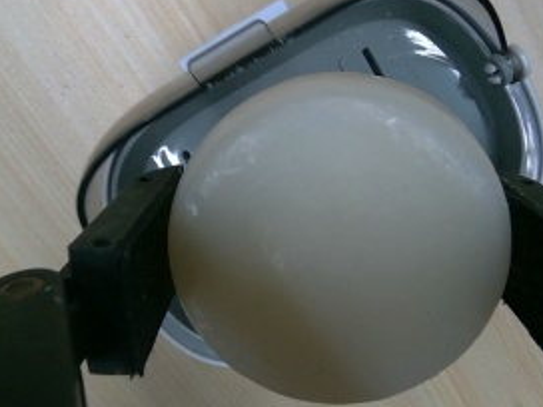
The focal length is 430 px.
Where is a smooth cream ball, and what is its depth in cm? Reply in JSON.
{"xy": [338, 236], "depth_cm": 7.5}
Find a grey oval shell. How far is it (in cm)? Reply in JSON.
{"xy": [426, 38], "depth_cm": 13.0}
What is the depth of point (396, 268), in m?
0.076
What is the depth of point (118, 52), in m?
0.155
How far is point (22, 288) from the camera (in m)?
0.064
